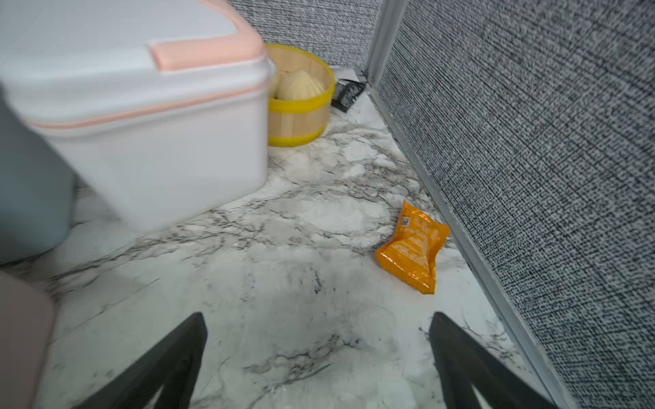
What is the separation between the fingertips and the orange wrapper near (411, 251)?
7 in
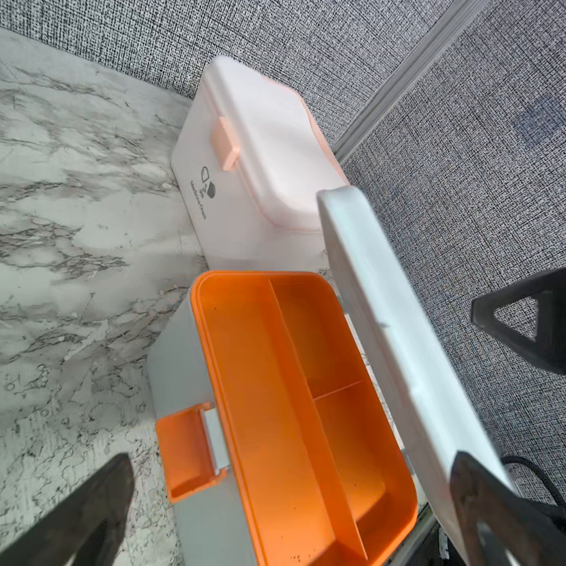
What is the separation between the fingertips and the orange tray near (277, 392)?
6 in
